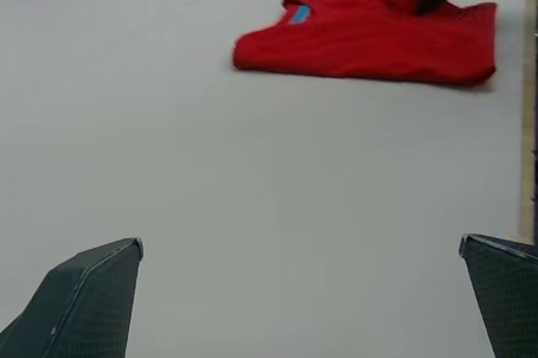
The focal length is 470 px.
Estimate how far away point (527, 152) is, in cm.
31.5
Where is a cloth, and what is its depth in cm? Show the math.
Location: (335, 31)
Edges: (278, 23), (493, 36)
Apparent size = √((493 - 278)² + (36 - 23)²) = 215 px
True size ≈ 19.7 cm
Distance = focal length · true size / apparent size = 470 · 19.7 / 215 = 43.1 cm
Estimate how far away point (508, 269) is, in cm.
8.3
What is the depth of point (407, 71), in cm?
38.4
